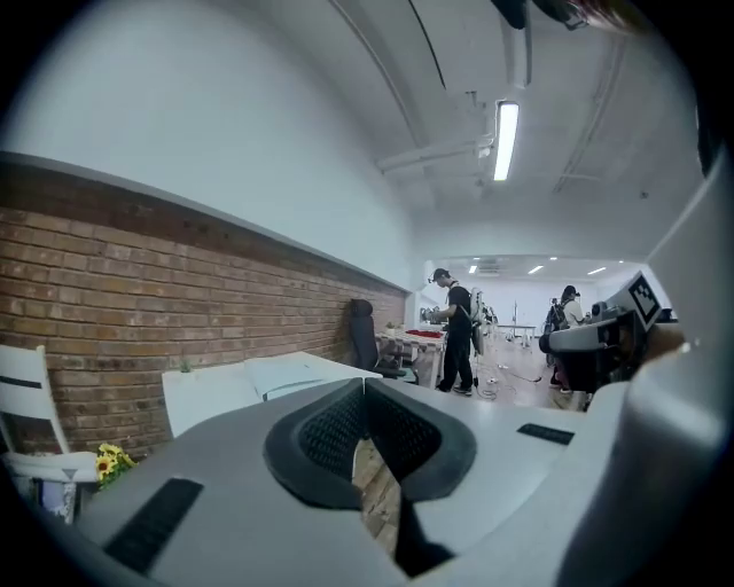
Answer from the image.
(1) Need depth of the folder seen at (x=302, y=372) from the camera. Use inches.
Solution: approximately 24.1 inches
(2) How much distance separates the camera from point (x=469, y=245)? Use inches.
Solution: approximately 107.8 inches
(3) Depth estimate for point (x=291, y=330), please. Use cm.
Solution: approximately 103.3 centimeters
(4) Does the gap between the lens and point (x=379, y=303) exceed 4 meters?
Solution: nope
